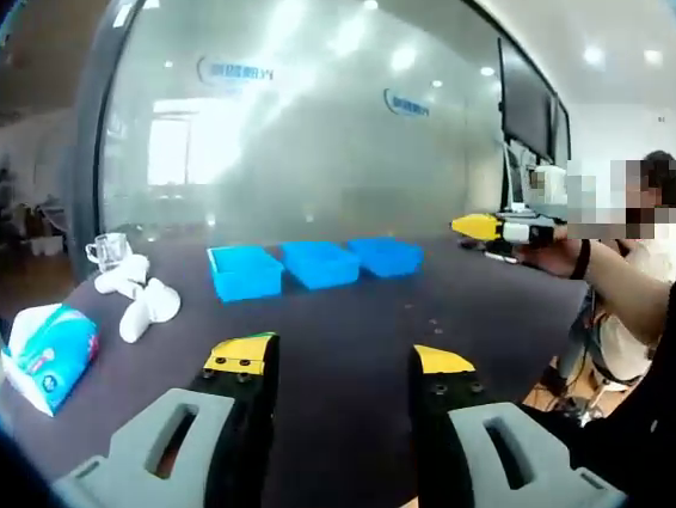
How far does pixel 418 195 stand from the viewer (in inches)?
38.59

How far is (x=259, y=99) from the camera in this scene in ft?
2.00

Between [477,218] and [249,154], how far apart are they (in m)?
0.62

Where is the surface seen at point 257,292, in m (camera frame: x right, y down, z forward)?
(-0.135, 0.066, 0.408)

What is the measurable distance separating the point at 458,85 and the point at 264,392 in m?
1.36

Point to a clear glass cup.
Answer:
(108, 249)

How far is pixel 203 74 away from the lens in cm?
50.7

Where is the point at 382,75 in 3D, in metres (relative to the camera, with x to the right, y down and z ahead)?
(0.163, -0.651, 0.756)

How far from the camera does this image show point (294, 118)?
0.67 metres

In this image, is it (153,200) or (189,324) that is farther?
(153,200)

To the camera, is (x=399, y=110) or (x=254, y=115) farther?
(x=399, y=110)

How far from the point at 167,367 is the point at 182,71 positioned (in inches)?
28.69

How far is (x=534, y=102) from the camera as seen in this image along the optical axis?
0.67 metres

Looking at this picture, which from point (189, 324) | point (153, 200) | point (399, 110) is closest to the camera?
point (189, 324)

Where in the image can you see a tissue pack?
(48, 355)

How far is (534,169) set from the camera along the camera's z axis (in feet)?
0.81

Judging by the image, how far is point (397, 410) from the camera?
0.20 metres

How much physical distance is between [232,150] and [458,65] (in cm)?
115.0

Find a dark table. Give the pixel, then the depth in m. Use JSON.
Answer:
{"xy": [350, 337], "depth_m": 0.323}

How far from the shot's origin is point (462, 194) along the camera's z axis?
1118 millimetres
